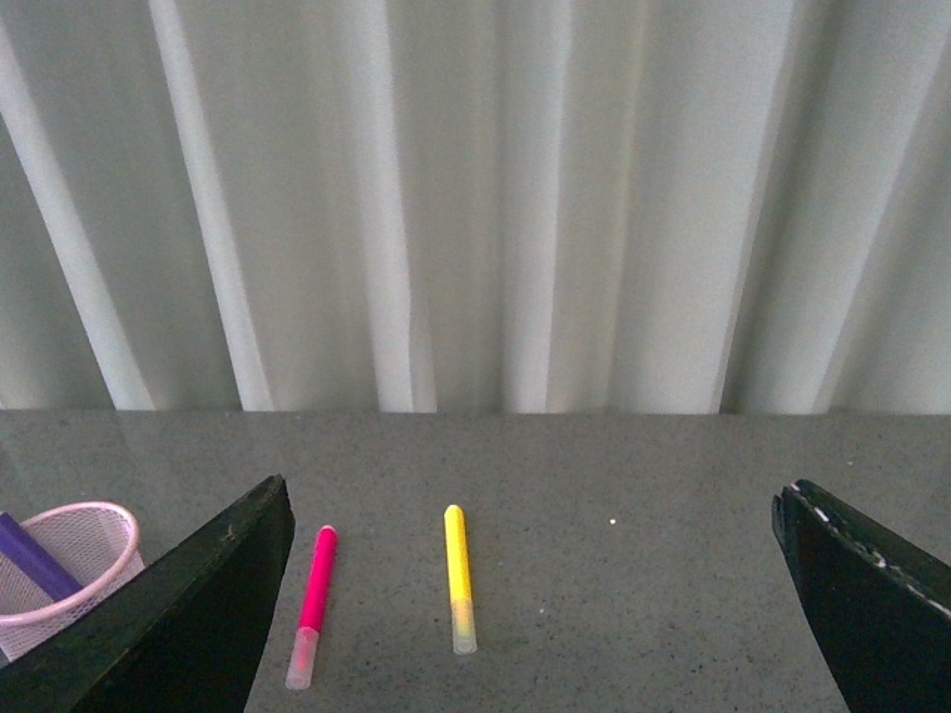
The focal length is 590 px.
Reading the camera's view from left to right, is the gripper reached after the pink pen @ (324, 548)?
A) yes
B) no
A) yes

Suppose a toss meant for the pink pen @ (324, 548) hit the purple pen @ (18, 545) instead. Did it go wide to the left or right of the target, as seen by the camera?
A) left
B) right
A) left

If a printed copy of the photo were rotated by 180 degrees twice, where would the purple pen @ (18, 545) be, right or left?
A) left
B) right
A) left

